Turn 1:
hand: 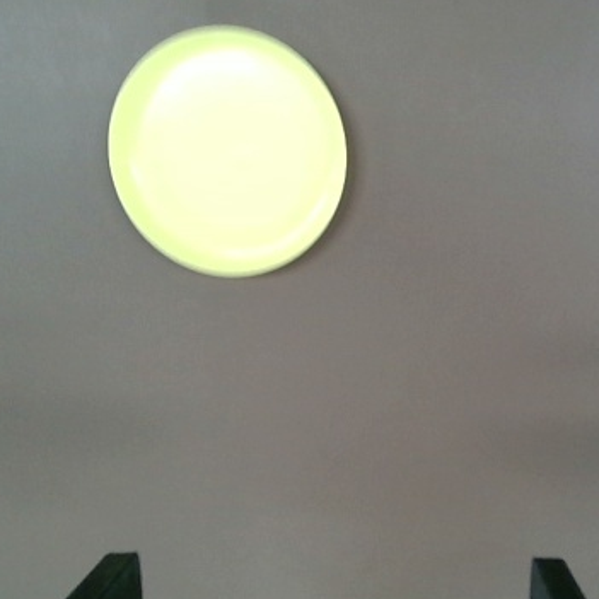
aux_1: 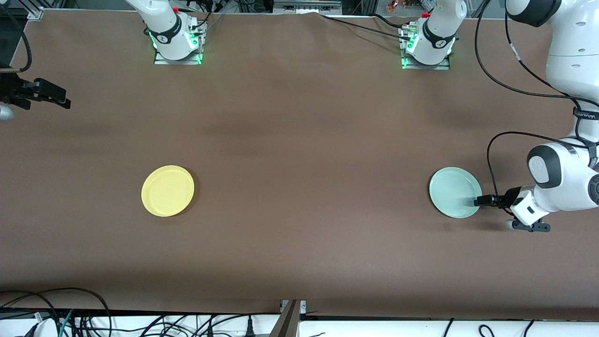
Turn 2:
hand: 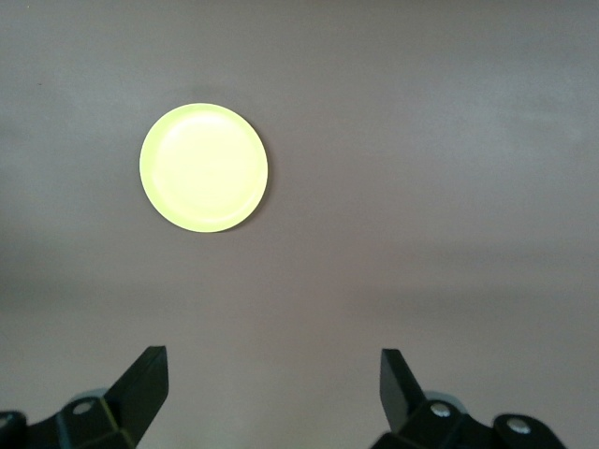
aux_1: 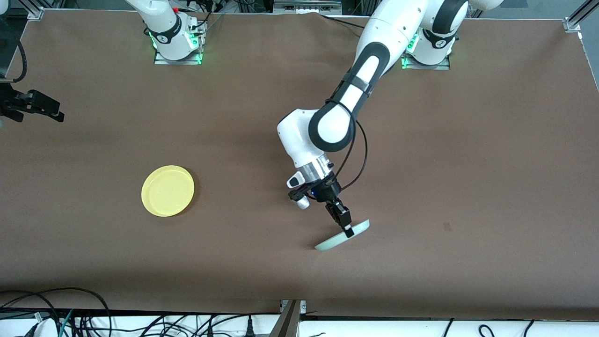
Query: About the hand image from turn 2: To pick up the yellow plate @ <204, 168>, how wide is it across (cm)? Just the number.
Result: 18.6
